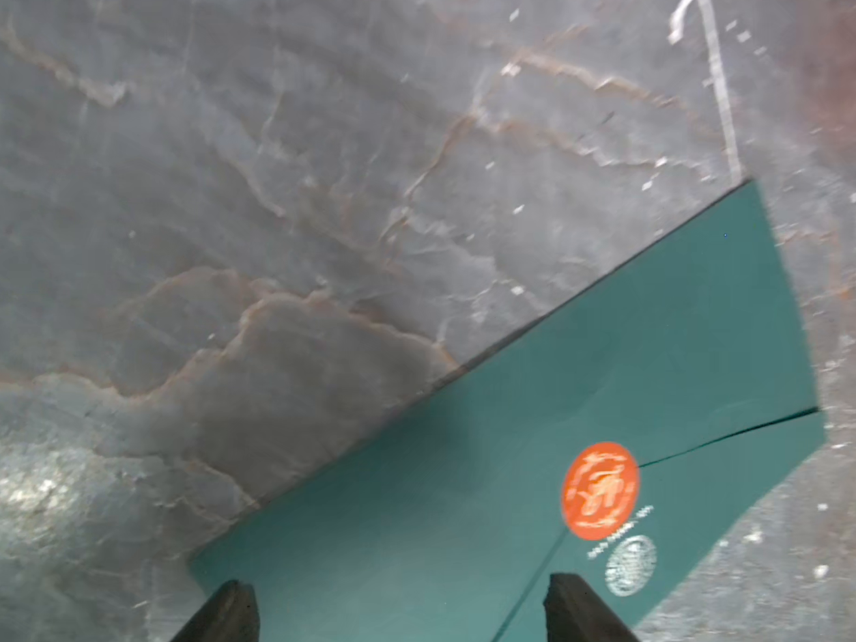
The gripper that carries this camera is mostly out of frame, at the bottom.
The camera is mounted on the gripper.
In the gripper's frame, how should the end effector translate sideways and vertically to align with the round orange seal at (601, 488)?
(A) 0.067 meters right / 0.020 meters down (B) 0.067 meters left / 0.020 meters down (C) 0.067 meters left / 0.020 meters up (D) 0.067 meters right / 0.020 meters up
(A)
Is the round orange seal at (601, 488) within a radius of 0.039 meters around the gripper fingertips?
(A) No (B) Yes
(A)
